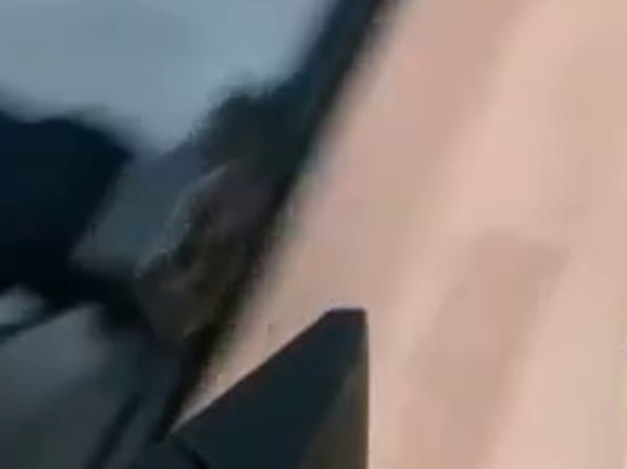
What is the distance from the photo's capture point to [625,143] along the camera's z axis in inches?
14.08

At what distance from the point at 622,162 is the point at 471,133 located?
0.183 ft

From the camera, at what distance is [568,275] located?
1.109 ft

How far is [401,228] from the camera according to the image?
1.177 feet

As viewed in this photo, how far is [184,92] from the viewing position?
145.8 cm

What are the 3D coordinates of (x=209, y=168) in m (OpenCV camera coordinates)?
(-0.031, -0.021, 0.317)

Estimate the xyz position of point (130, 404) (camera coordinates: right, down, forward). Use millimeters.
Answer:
(-58, 55, 342)

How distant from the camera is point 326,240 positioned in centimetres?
36.2

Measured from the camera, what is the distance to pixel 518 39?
388 mm

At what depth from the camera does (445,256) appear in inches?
13.78

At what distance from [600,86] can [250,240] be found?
14.1 centimetres

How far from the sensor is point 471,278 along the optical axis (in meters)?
0.344

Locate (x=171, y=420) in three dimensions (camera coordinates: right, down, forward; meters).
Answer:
(-0.045, 0.060, 0.341)

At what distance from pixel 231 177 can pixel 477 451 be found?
0.376ft

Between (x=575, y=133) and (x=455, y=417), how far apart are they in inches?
4.49

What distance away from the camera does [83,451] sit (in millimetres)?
352

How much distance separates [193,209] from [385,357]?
80 millimetres

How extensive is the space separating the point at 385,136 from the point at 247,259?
0.071 m
